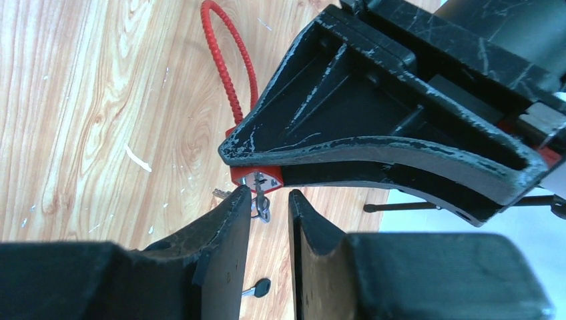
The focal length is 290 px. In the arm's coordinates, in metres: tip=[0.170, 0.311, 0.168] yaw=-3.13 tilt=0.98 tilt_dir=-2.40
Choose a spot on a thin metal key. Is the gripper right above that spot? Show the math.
Thin metal key: at (260, 290)
Going straight down, the gripper lands at: (259, 189)
Error right in the picture ≈ 0.128 m
Error up in the picture ≈ -0.235 m
Picture right, in the arm's axes = (cos(yaw), sin(yaw)) = (cos(-3.13), sin(-3.13)) = (-1.000, -0.012)
Picture up, in the arm's axes = (-sin(yaw), cos(yaw)) = (0.012, -1.000)
Move = error right × picture right + error up × picture up = 0.128 × (-1.000, -0.012) + (-0.235) × (0.012, -1.000) = (-0.131, 0.233) m
Target = tip + move = (0.170, 0.311) + (-0.131, 0.233) = (0.039, 0.544) m
Length of the move = √((-0.131)² + 0.233²) = 0.267 m
Lined up (within 0.02 m)? 0.267 ≥ 0.02, so no
